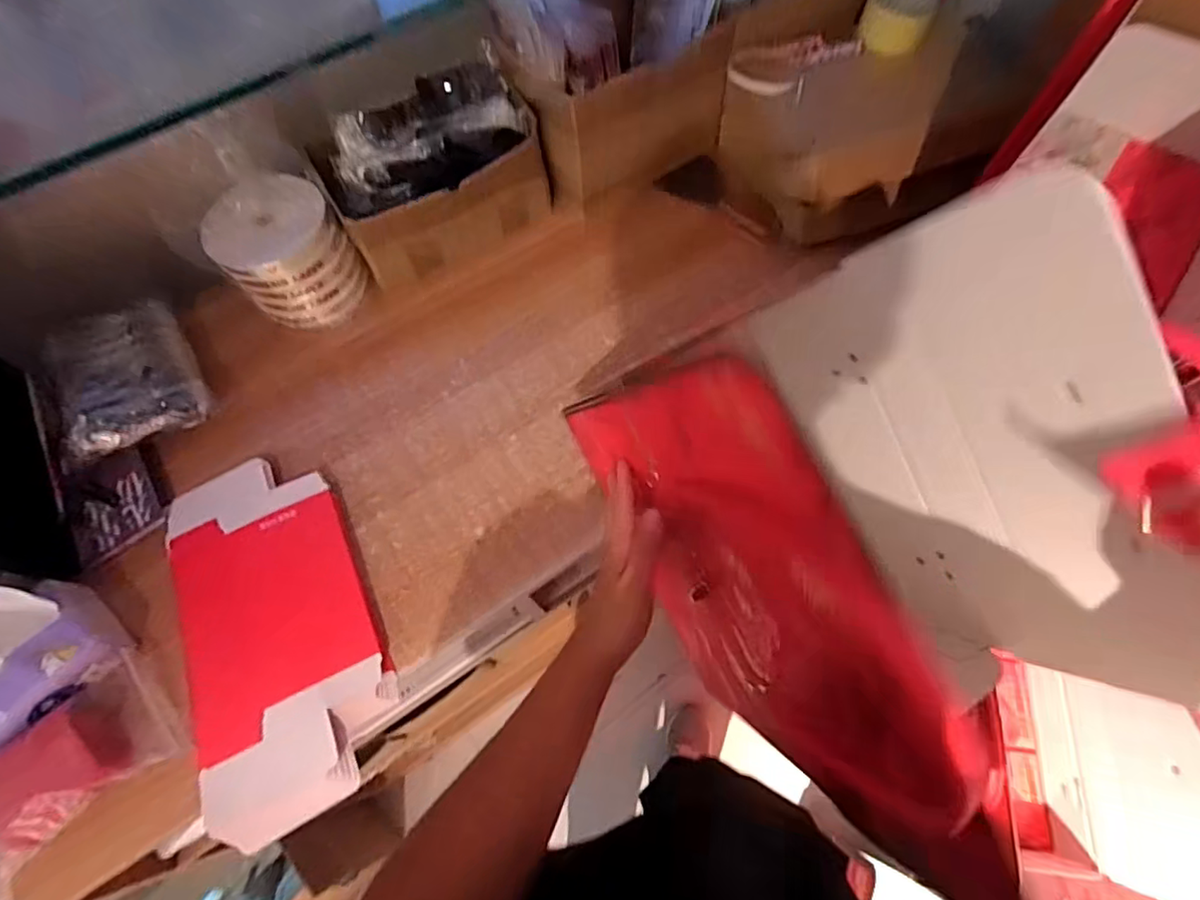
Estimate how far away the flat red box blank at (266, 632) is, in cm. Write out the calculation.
Edge pixels: (252, 458), (298, 828)
Physical span ≈ 36.9 cm
Apparent span = √((298 - 252)² + (828 - 458)²) = 373 px
Focal length ≈ 550 px
Depth = focal length × physical span / apparent span = 550 × 36.9 / 373 = 54.4 cm
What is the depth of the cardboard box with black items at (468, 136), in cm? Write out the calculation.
Edge pixels: (338, 214), (536, 124)
Physical span ≈ 27.6 cm
Apparent span = √((536 - 338)² + (214 - 124)²) = 217 px
Depth = focal length × physical span / apparent span = 550 × 27.6 / 217 = 70.0 cm
